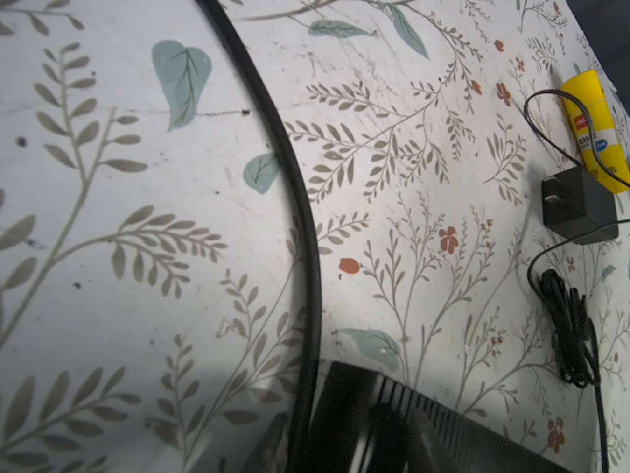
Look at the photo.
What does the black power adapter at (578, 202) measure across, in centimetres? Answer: 5.2 centimetres.
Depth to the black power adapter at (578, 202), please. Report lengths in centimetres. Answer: 20.3 centimetres.
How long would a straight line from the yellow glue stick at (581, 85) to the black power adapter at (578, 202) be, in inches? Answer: 4.6 inches.
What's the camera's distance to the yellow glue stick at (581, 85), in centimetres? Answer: 25.6 centimetres.
